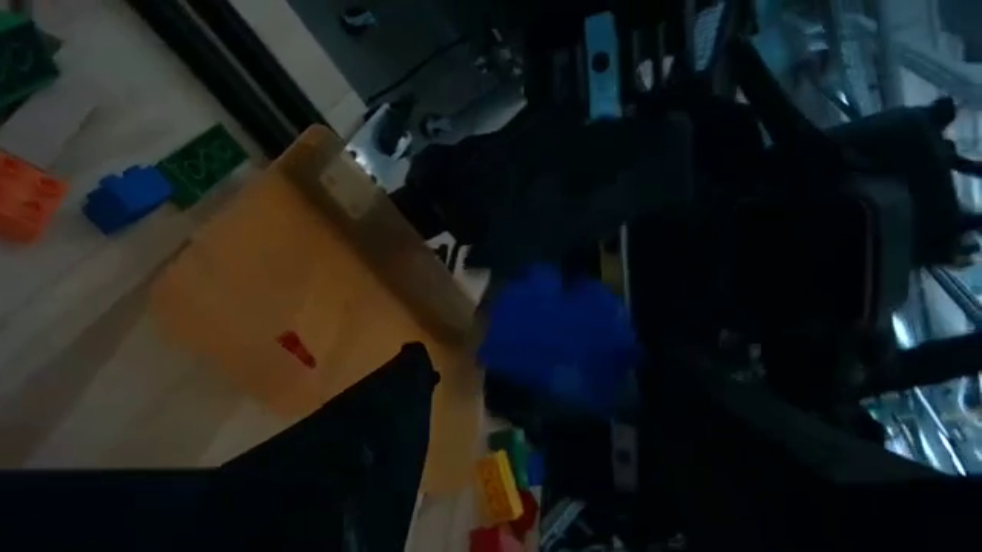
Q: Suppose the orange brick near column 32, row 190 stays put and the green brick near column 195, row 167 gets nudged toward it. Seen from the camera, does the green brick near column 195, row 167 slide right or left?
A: left
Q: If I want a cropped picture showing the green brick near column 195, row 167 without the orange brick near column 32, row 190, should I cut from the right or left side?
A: left
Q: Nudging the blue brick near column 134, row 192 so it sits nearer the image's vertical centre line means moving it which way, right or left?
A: right
